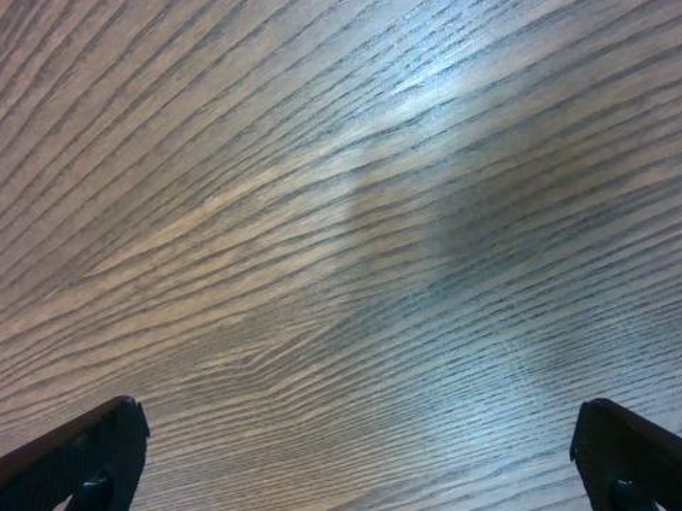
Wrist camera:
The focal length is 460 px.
<question>Answer this for the image: pixel x=228, y=85 closer to the camera than pixel x=223, y=270?
A. Yes
B. No</question>
<answer>A.</answer>
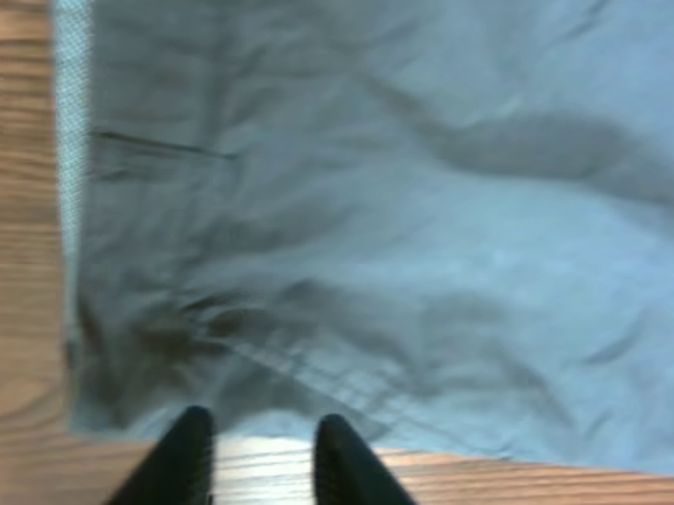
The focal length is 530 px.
<question>Answer this for the image: pixel x=509, y=205 closer to the camera than pixel x=635, y=317?
A. No
B. Yes</question>
<answer>B.</answer>
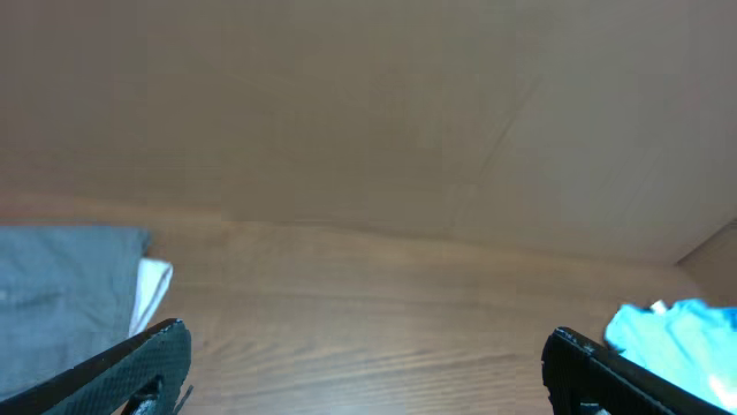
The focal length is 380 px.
<question>Answer this for the image: pixel x=213, y=189 closer to the camera than pixel x=194, y=129?
A. No
B. Yes</question>
<answer>A.</answer>
